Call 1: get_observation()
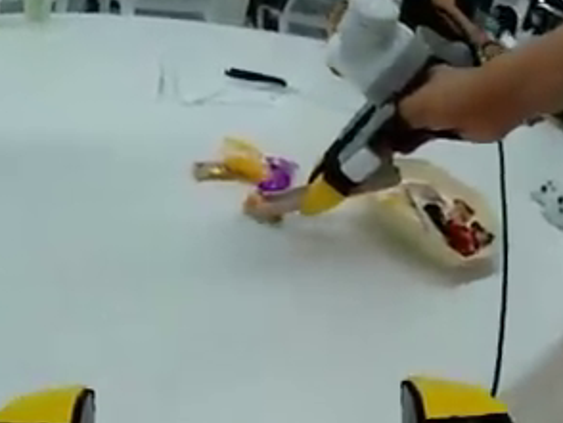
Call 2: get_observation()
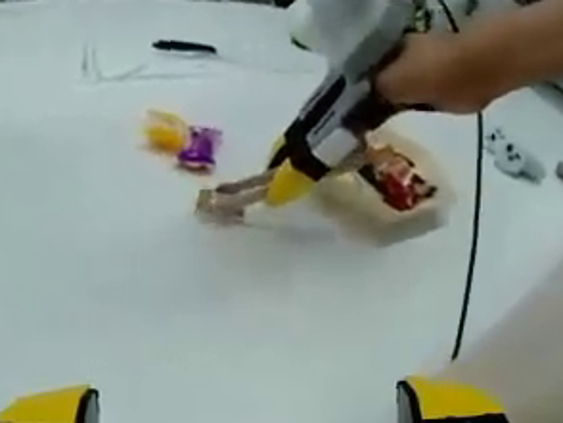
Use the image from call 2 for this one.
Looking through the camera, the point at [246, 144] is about 48.5 cm away.
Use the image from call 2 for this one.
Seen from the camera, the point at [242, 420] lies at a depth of 22.9 cm.
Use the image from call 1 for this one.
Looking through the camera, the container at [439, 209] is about 48.9 cm away.
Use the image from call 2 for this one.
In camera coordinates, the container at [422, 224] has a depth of 45.6 cm.
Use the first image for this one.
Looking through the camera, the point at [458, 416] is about 8.6 cm away.
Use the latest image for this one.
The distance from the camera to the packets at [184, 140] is 43.4 cm.
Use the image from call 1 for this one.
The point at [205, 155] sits 47.3 cm from the camera.
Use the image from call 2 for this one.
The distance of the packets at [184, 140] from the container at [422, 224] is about 28.7 cm.
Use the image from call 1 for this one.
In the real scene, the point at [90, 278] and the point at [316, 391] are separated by 18.7 cm, point to point.
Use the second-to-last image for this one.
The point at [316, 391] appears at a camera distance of 26.6 cm.
